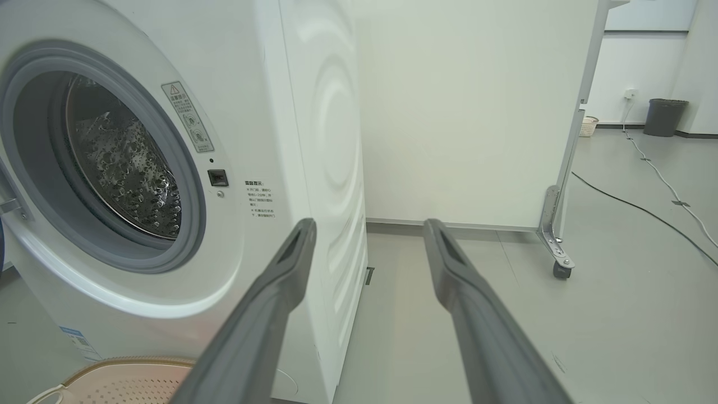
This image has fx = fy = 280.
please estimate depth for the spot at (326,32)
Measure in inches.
16.3
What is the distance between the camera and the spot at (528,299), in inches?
29.3
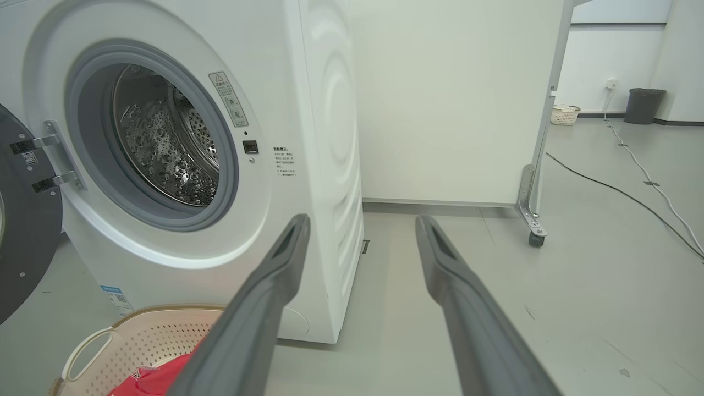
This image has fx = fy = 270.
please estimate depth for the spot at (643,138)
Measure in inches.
81.5
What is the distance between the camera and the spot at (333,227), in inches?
21.9
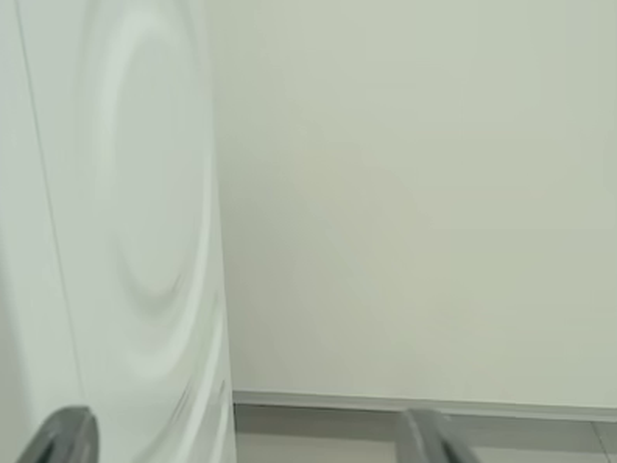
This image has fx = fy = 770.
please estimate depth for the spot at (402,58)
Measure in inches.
35.2
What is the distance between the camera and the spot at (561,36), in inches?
34.5
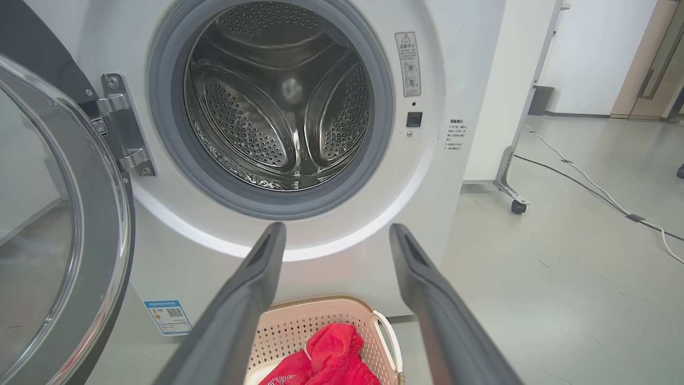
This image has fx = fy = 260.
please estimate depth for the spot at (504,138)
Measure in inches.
42.1
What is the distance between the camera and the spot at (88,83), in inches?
10.9
